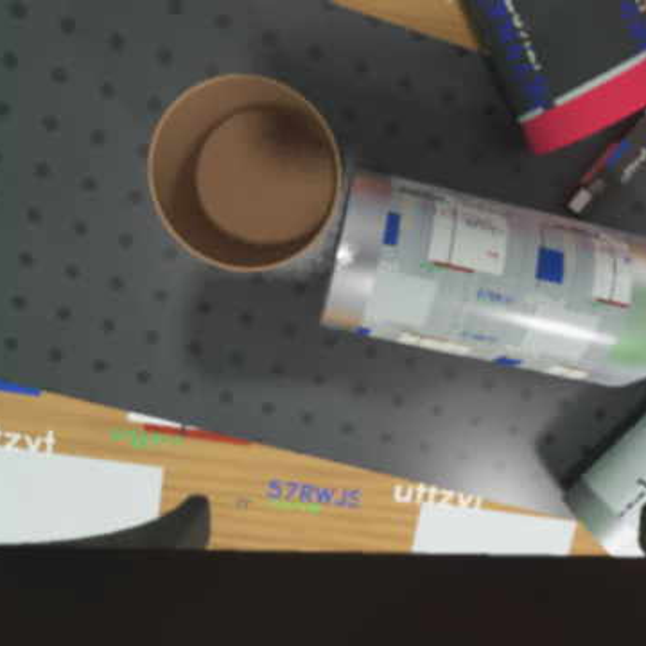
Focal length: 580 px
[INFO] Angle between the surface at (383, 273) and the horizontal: 5°
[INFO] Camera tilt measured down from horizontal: 78°
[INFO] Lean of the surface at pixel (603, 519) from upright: 40°
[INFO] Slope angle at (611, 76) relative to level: 8°
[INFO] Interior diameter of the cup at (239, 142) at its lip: 6.5 centimetres
